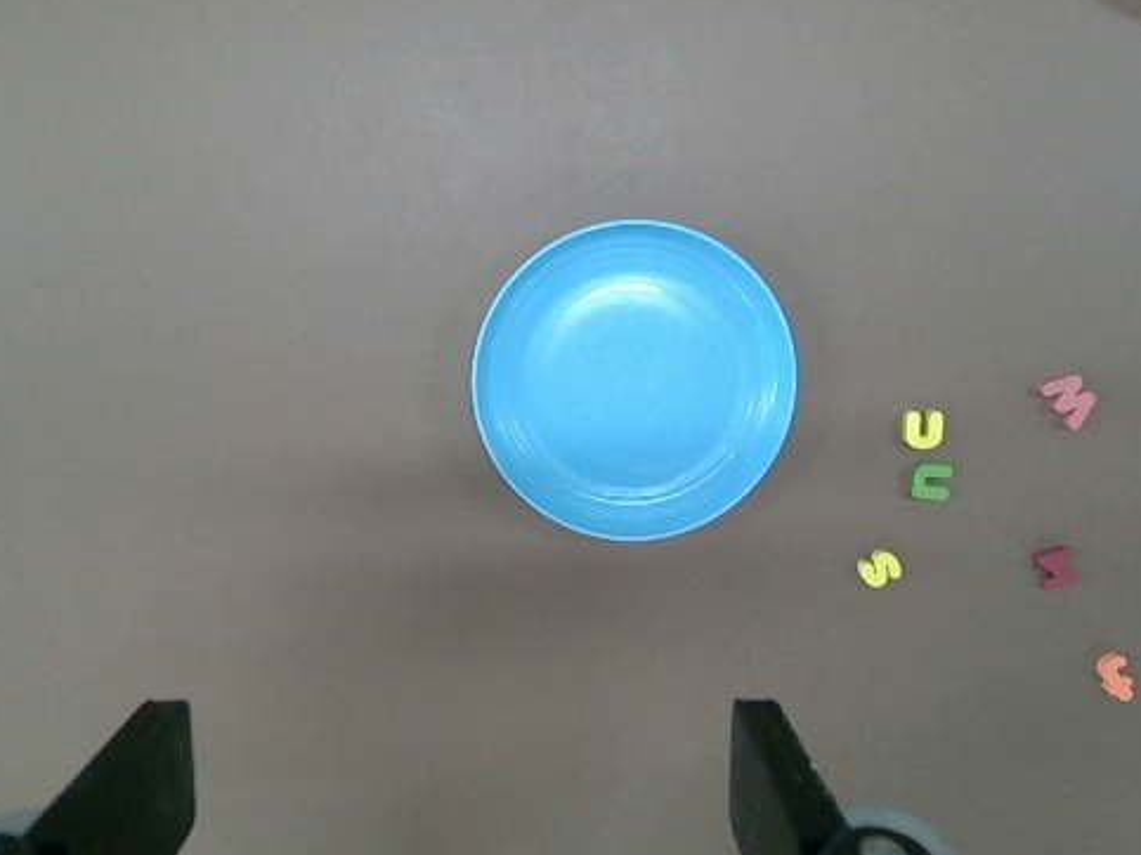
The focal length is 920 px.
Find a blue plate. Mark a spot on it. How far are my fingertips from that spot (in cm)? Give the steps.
Where the fingertips would meet: at (464, 720), depth ≈ 16.4 cm
Blue plate: at (634, 357), depth ≈ 57.5 cm
Forward = object depth - fingertip depth = 57.5 - 16.4 = 41.1 cm
Right of the fingertips ≈ 8.0 cm
Down from the fingertips ≈ -7.3 cm
Total distance = √(forward² + right² + down²) = √(41.1² + 8.0² + (-7.3)²) = 42.5 cm
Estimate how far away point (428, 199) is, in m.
0.570
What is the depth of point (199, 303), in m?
0.581
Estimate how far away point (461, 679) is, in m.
0.608
